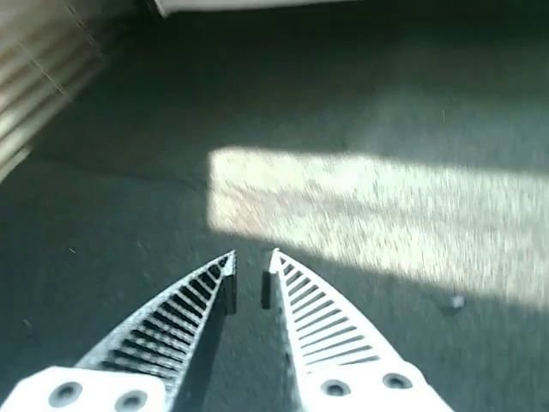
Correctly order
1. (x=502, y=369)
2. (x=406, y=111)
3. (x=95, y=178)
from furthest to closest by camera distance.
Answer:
(x=95, y=178) > (x=406, y=111) > (x=502, y=369)

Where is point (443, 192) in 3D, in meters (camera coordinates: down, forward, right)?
(-0.012, 0.253, 0.109)

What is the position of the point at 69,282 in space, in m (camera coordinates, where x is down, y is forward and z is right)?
(0.065, 0.353, -0.188)

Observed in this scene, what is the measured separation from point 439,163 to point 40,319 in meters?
0.352

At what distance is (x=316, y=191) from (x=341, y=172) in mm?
25

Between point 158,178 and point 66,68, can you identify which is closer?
point 158,178

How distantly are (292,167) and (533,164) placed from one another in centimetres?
16.6

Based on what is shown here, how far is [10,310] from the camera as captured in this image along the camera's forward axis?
0.366 m

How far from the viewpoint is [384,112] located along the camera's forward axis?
312mm

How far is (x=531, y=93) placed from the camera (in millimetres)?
267

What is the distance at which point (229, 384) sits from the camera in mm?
240

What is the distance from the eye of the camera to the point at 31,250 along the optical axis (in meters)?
0.406

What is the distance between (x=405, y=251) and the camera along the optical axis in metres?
0.242

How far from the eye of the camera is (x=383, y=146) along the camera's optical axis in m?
0.295

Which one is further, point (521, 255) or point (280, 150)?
point (280, 150)

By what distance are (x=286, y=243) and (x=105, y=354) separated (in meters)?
0.198

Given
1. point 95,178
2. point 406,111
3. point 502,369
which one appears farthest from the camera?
point 95,178

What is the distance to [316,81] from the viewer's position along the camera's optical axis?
368 mm

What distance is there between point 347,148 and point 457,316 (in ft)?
0.491

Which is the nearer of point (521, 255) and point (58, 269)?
point (521, 255)

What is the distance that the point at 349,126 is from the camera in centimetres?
32.0

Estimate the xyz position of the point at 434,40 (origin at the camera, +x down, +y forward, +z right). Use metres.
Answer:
(-0.146, 0.334, 0.136)

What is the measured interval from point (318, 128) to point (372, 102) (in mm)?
49
